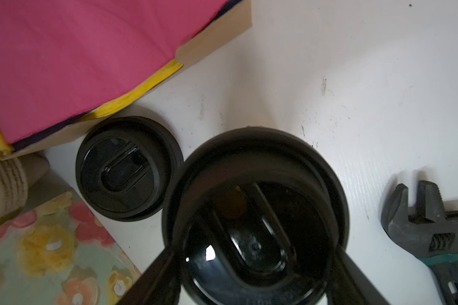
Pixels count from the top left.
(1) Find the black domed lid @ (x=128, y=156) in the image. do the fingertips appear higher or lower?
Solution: lower
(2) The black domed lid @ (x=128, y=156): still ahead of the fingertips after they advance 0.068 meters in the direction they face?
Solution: yep
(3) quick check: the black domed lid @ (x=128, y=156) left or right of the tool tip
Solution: left
